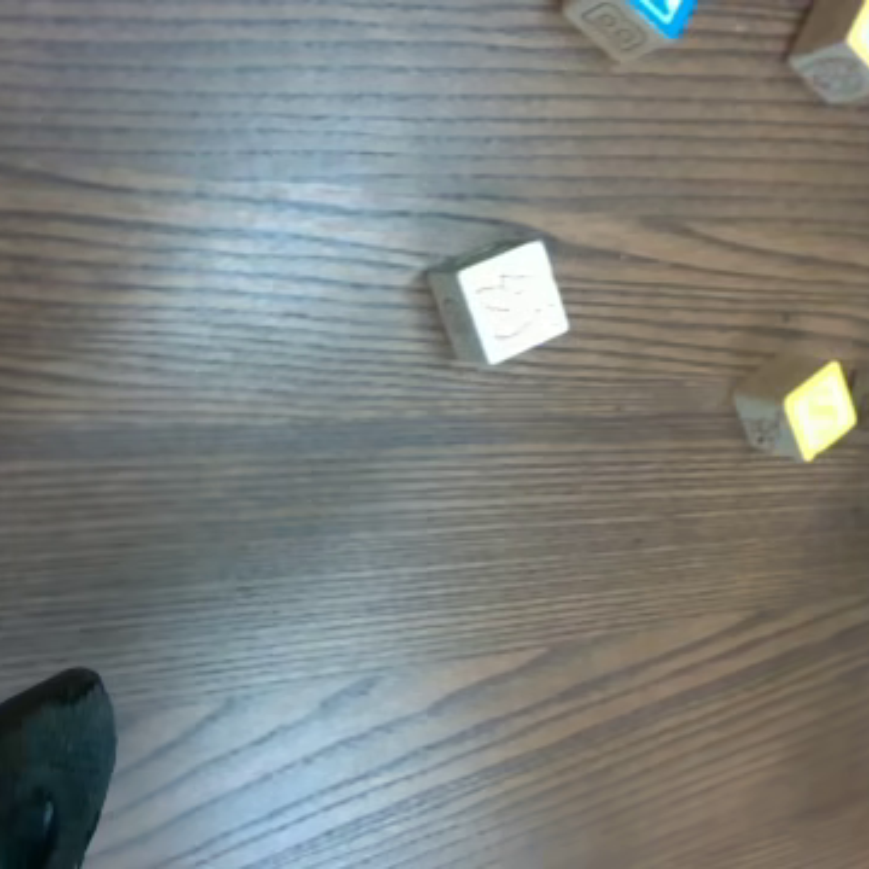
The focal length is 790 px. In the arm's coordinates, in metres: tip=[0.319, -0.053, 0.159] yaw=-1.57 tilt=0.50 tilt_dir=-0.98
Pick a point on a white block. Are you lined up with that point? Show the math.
White block: pixel (496, 288)
Spot straight below the gripper: (279, 450)
Gap right in the image ≈ 0.060 m
Gap up in the image ≈ 0.051 m
Image right, in the arm's axes = (cos(yaw), sin(yaw)) = (cos(-1.57), sin(-1.57)) = (0.001, -1.000)
Image up, in the arm's axes = (-sin(yaw), cos(yaw)) = (1.000, 0.001)
Move = gap right * image right + gap up * image up = 0.060 * (0.001, -1.000) + 0.051 * (1.000, 0.001) = (0.051, -0.060) m
Target = tip + move = (0.319, -0.053) + (0.051, -0.060) = (0.370, -0.113) m
Length of the move = sqrt(0.051^2 + (-0.060)^2) = 0.079 m
Lined up (within 0.02 m)? 0.079 >= 0.02, so no
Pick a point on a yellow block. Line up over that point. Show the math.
Yellow block: pixel (819, 406)
Spot straight below the gripper: (279, 450)
Gap right in the image ≈ 0.196 m
Gap up in the image ≈ 0.009 m
Image right, in the arm's axes = (cos(yaw), sin(yaw)) = (cos(-1.57), sin(-1.57)) = (0.001, -1.000)
Image up, in the arm's axes = (-sin(yaw), cos(yaw)) = (1.000, 0.001)
Move = gap right * image right + gap up * image up = 0.196 * (0.001, -1.000) + 0.009 * (1.000, 0.001) = (0.009, -0.196) m
Target = tip + move = (0.319, -0.053) + (0.009, -0.196) = (0.328, -0.249) m
Length of the move = sqrt(0.009^2 + (-0.196)^2) = 0.196 m
Lined up before the move (within 0.02 m)? 0.196 >= 0.02, so no
